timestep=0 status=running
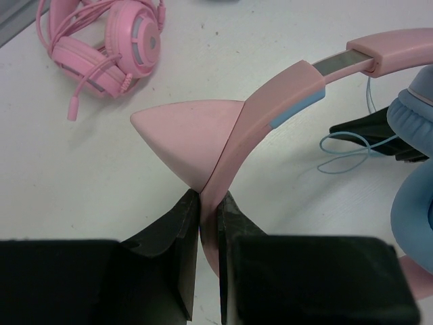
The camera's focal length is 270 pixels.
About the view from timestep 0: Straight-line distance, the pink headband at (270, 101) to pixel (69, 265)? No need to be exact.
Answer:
9 cm
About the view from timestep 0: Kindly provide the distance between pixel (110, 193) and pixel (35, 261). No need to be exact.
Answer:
43 cm
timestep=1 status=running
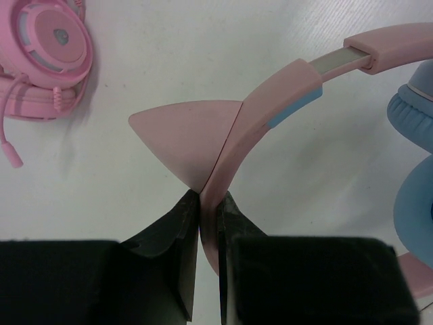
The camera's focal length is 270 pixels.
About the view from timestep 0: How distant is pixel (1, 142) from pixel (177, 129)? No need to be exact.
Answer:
46 cm
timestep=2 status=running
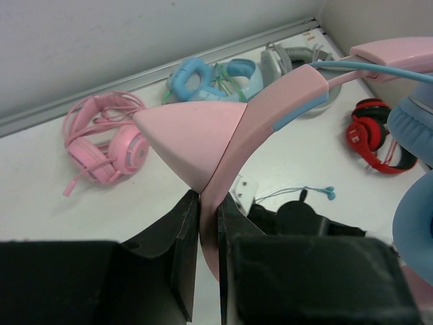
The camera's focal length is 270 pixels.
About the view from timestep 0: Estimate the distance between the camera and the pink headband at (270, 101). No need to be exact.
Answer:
10 cm
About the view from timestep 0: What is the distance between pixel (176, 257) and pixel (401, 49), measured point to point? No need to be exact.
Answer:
10 cm
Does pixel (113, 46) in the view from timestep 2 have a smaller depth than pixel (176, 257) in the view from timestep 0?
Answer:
No
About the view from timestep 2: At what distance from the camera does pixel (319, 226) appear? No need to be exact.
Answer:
34 cm
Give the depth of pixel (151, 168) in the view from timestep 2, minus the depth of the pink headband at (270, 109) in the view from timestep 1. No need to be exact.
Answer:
48 cm
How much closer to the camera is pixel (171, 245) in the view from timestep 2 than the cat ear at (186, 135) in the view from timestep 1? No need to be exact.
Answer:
5 cm
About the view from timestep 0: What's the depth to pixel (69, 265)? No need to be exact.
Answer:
3 cm
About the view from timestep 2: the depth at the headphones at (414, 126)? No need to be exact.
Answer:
11 cm
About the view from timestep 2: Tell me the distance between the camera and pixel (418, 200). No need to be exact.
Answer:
16 cm
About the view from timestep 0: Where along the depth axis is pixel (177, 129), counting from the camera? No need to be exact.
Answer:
12 cm
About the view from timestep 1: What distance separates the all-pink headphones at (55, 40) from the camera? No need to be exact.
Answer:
28 cm
